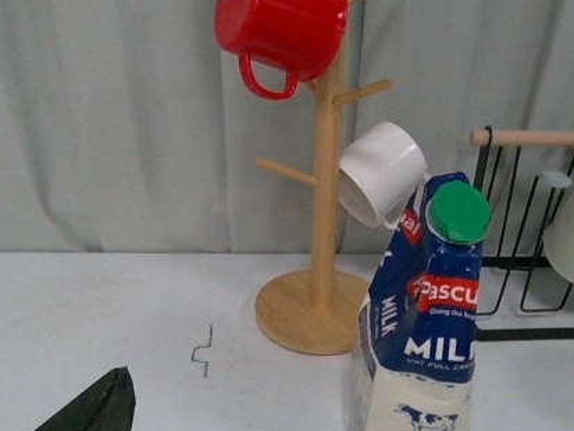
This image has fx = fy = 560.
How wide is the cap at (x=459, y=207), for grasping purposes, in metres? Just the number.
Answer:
0.030
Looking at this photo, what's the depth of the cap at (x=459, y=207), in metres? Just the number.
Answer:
0.283
